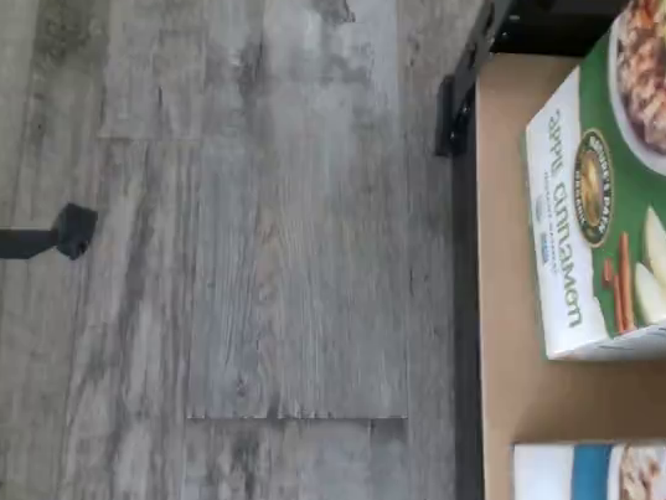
Operator: Pixel x=206, y=222 is how far from the camera? Use millimeters.
Robot: 477 mm
Operator: I'm wondering how far pixel x=217, y=357 is from pixel x=66, y=114. Use millimeters.
Robot: 192 mm
Operator: What distance is pixel x=217, y=357 from the camera at? Use millimeters.
Robot: 453 mm
